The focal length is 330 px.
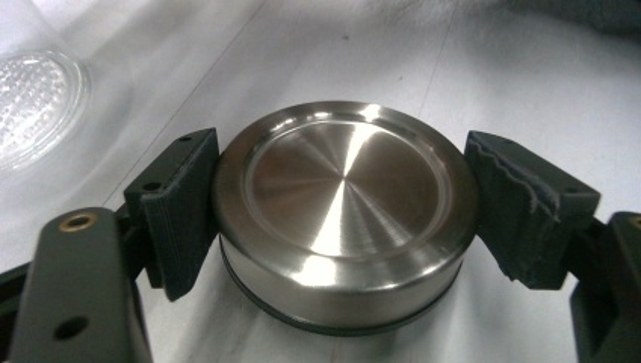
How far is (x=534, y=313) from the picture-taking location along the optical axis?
0.104m

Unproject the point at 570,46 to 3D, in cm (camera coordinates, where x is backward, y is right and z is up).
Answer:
(-16.4, 12.6, 6.9)

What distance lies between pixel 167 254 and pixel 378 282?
4.8cm

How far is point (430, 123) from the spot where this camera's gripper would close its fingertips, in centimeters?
5.4

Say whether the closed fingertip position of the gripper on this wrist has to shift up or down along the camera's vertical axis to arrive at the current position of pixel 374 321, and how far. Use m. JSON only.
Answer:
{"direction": "down", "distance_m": 0.038}

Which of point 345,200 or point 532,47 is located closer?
point 345,200

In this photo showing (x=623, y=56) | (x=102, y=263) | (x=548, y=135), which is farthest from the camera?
(x=623, y=56)

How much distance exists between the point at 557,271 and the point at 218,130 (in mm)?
118

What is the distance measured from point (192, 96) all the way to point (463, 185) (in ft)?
0.367

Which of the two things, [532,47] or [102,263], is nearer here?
[102,263]

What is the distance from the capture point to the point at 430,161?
0.314ft

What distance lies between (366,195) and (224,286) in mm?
54

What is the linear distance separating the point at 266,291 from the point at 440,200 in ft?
0.165

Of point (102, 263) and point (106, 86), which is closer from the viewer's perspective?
point (102, 263)

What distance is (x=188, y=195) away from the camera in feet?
0.262

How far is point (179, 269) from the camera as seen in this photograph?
76 millimetres

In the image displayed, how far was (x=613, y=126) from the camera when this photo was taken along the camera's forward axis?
14.1 centimetres

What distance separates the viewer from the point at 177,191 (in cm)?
7.5

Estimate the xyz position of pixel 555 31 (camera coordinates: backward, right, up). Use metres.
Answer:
(-0.169, 0.122, 0.078)

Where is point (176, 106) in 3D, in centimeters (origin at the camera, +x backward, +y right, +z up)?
(-13.6, -6.0, 3.1)

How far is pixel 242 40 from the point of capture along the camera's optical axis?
0.155 m

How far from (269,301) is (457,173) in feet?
0.201

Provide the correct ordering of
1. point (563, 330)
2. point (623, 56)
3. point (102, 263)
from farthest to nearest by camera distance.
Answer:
1. point (623, 56)
2. point (563, 330)
3. point (102, 263)

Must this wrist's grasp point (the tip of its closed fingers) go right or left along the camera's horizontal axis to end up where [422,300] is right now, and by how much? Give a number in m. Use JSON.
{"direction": "right", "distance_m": 0.020}

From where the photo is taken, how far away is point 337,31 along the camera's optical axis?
161 millimetres

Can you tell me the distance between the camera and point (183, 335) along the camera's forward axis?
0.318 feet

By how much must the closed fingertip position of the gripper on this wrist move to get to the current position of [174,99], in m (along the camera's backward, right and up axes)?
(-0.030, -0.066, 0.030)
